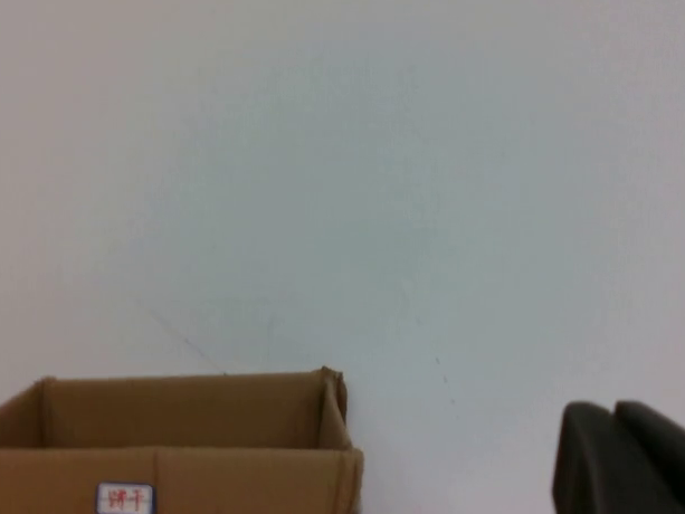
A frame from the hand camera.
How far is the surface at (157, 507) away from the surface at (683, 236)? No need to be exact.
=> 45 centimetres
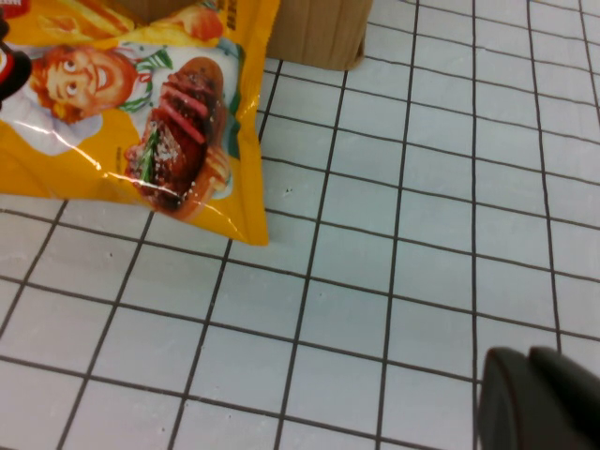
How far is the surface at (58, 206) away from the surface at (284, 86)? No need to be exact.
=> 17 centimetres
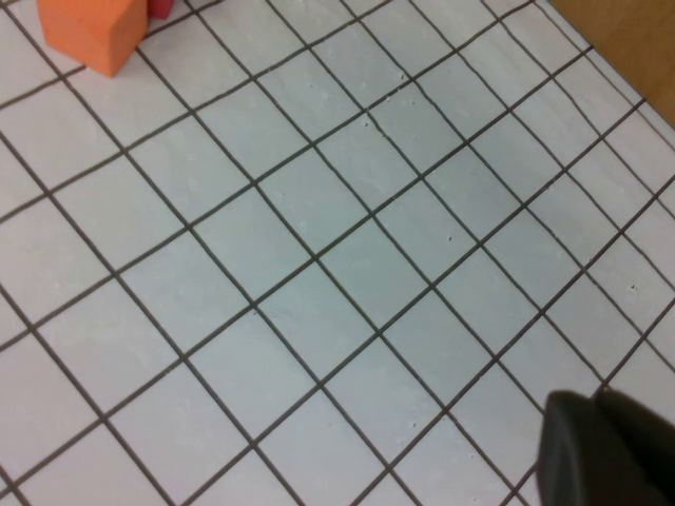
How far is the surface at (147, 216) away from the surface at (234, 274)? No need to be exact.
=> 5 centimetres
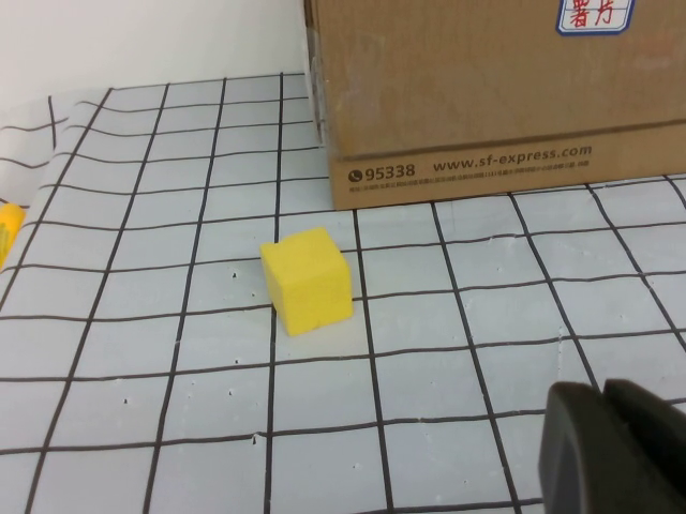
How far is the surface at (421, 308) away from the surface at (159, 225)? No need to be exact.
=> 18 centimetres
